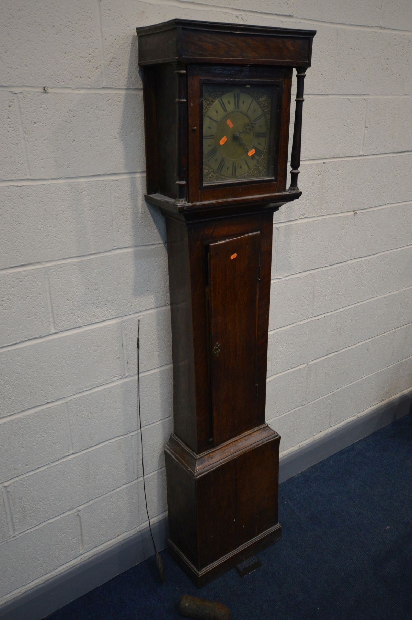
Q1. How far from the camera would you say the clock dial near <236, 133> is, in m?
A1. The depth is 2.23 m.

Q2. Work out how far the point at <14, 0> is from the camera's viewpoint. [m]
A2. I'd say 2.05 m.

Q3. Taking depth into account, what's the distance between the point at <238, 362> and the clock dial near <236, 133>, in m?
A3. approx 0.77 m

